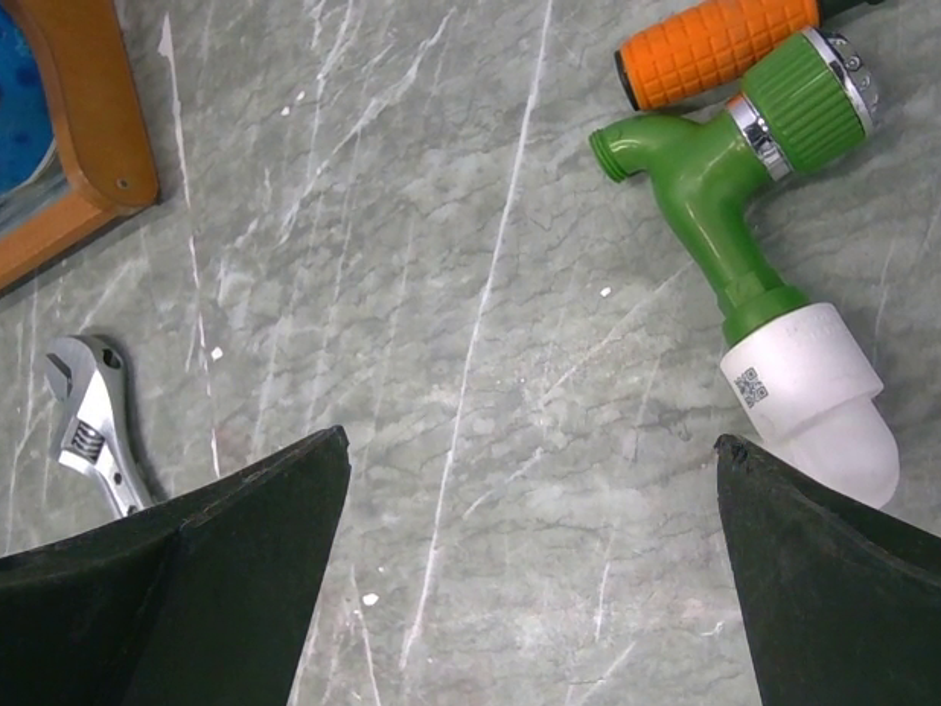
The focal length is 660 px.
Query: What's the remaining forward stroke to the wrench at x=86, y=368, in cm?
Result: 13.4 cm from the fingertips.
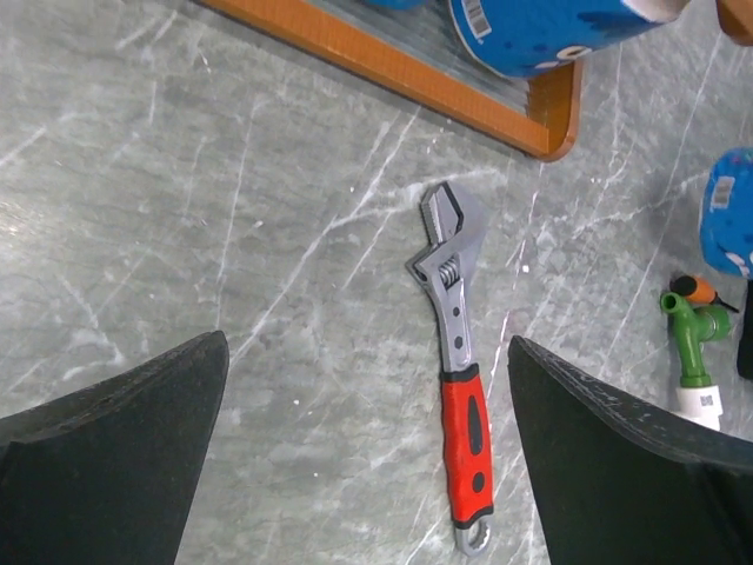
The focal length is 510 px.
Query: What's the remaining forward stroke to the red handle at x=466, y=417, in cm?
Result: 6.5 cm from the fingertips.
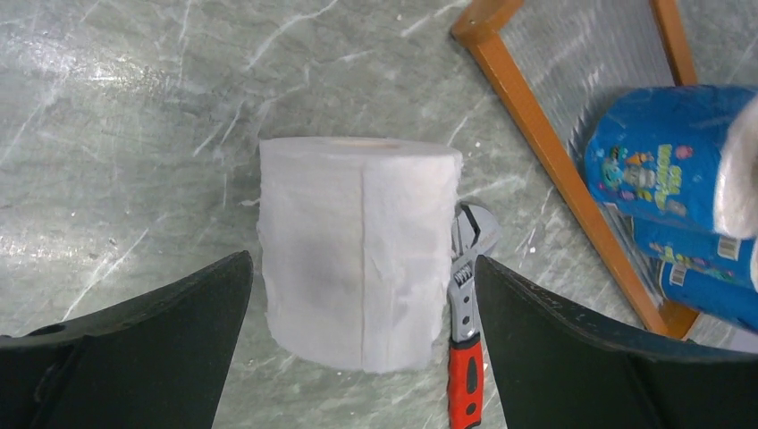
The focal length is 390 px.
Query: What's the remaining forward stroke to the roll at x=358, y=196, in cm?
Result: 2.7 cm from the fingertips.
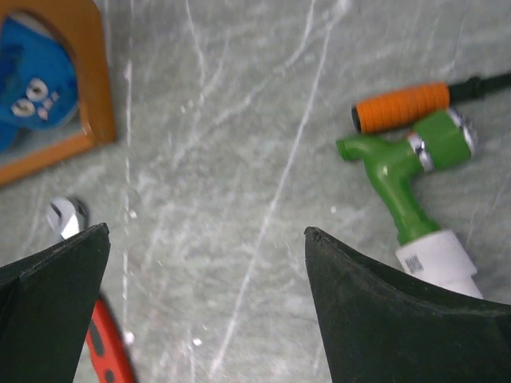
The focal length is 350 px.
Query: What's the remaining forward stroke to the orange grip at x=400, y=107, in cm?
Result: 12.6 cm from the fingertips.
